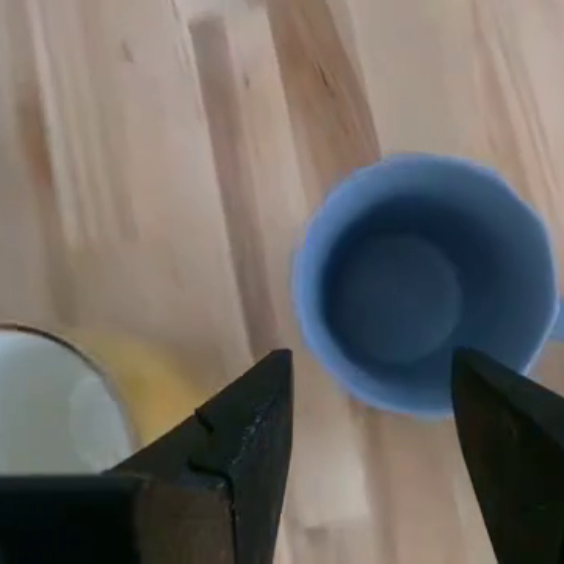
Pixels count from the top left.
Input: Operator question: is the blue-grey ceramic mug to the gripper's left in this view? (yes/no)
Output: no
Input: How far forward, along the gripper's axis, is the blue-grey ceramic mug from the tips of the jaws, in m?
Output: 0.152 m
